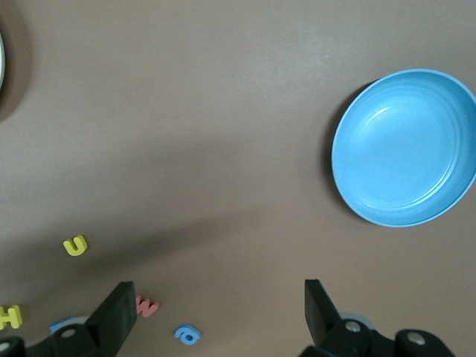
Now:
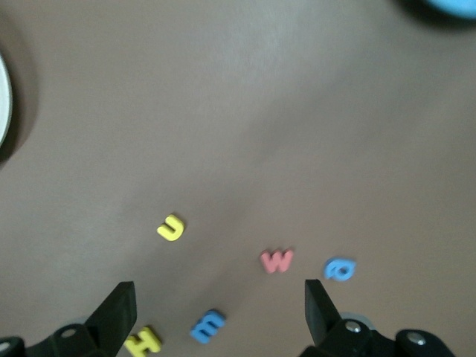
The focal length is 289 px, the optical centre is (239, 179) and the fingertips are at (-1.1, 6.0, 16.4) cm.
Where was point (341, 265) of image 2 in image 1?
[189, 332]
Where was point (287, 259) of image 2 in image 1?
[151, 310]
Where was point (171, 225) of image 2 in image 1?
[76, 244]
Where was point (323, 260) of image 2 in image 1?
[178, 323]
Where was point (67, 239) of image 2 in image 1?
out of view
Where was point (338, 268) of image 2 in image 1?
[185, 333]
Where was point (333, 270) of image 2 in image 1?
[182, 334]
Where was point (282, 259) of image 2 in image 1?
[148, 308]
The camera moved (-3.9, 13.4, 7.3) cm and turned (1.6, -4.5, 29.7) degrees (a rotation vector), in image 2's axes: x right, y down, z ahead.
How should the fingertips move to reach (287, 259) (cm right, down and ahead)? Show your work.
Match in image 1: (151, 310)
Lens distortion: small
With the camera's turn undone = (151, 310) rotated by (-1.6, 4.5, -29.7) degrees = (251, 339)
Shift in y = 339 - 259 = 80 px
Pixels from centre = 339 - 179 = 160 px
Depth = (focal length * move down - pixels from centre * move ahead) / shift = (289 * 13.4 - 160 * 7.3) / 80 = (3872.6 - 1168) / 80 = 2704.6 / 80 = 33.8 cm
Right of the camera = (x - centre x) * depth / focal length = (287 - 239) * 33.8 / 289 = 5.6 cm
Down from the camera = (y - centre y) * depth / focal length = (259 - 179) * 33.8 / 289 = 9.4 cm
Offset = (right, down, depth) - fingertips = (5.6, 9.4, 33.8) - (-1.1, 6.0, 16.4) = (6.7, 3.4, 17.4) cm
Is that point where the fingertips would close? no
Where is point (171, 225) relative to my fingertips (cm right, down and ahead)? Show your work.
Match in image 1: (76, 244)
Lens distortion: small
With the camera's turn undone = (76, 244) rotated by (-1.6, 4.5, -29.7) degrees = (156, 315)
Shift in y = 315 - 225 = 90 px
Pixels from centre = 315 - 179 = 136 px
Depth = (focal length * move down - pixels from centre * move ahead) / shift = (289 * 13.4 - 136 * 7.3) / 90 = (3872.6 - 992.8) / 90 = 2879.8 / 90 = 32.0 cm
Right of the camera = (x - centre x) * depth / focal length = (171 - 239) * 32.0 / 289 = -7.5 cm
Down from the camera = (y - centre y) * depth / focal length = (225 - 179) * 32.0 / 289 = 5.1 cm
Offset = (right, down, depth) - fingertips = (-7.5, 5.1, 32.0) - (-1.1, 6.0, 16.4) = (-6.4, -0.9, 15.6) cm
Is that point where the fingertips would close? no
